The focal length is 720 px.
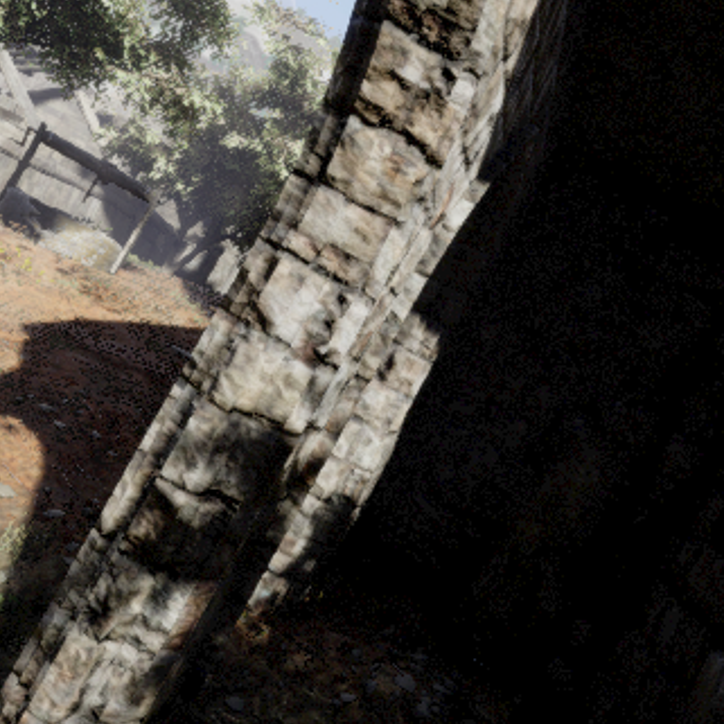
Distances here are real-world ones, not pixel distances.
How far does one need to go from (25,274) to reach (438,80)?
357 inches

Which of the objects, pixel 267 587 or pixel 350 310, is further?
pixel 267 587

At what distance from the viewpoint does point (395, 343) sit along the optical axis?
5.81 meters

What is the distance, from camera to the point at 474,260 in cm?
566

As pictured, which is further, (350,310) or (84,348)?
(84,348)

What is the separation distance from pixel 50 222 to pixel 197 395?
41.5 ft

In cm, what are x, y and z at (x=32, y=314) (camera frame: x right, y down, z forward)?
(-384, -56, 931)

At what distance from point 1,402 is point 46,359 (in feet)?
4.48

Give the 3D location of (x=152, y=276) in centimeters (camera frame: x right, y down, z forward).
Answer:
(-467, -196, 1754)

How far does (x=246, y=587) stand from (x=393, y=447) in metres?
3.37

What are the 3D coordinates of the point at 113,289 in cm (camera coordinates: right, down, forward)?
(-357, -106, 1135)

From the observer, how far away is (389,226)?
3038 mm

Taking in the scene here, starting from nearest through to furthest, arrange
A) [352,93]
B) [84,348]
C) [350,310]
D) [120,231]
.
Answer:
[352,93], [350,310], [84,348], [120,231]

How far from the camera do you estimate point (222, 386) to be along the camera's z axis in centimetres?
299

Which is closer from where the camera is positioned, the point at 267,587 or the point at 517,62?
the point at 517,62

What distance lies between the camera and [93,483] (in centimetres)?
654

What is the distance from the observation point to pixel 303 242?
9.78 feet

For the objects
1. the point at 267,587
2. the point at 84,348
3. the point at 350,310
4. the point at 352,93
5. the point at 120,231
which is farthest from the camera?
the point at 120,231

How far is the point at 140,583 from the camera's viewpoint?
9.92 ft

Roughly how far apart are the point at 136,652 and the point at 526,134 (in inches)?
151

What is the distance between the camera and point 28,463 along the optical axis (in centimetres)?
636

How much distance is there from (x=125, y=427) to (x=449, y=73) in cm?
573

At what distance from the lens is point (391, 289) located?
3784 millimetres
